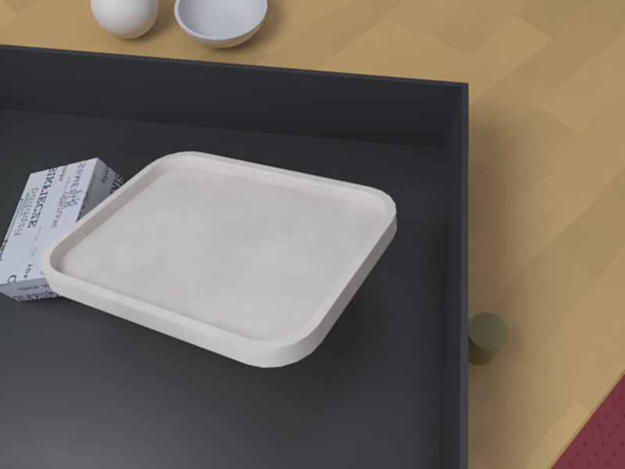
Between the bowl near x=220, y=20 and the cylinder near x=486, y=338, how far is it? 37.1 centimeters.
Is the spot at pixel x=555, y=100 farther from the camera than the cylinder near x=486, y=338, or is it the other way around? The spot at pixel x=555, y=100.
Is the bowl near x=220, y=20 located more distant from the camera compared to the box near x=49, y=220? Yes.
What's the depth of the tray near x=226, y=254 in this frame? 40.3 centimeters.
Can you tell how far the spot at pixel x=479, y=129 is from the camera? 54.6 centimeters.
In this picture, how far from the camera is the spot at pixel x=242, y=382? 43.9 centimeters.
Along the viewing direction, how far away is the spot at pixel x=340, y=169? 52.3 centimeters.
In this picture, how far from the camera is the spot at pixel x=307, y=338? 32.9 centimeters.
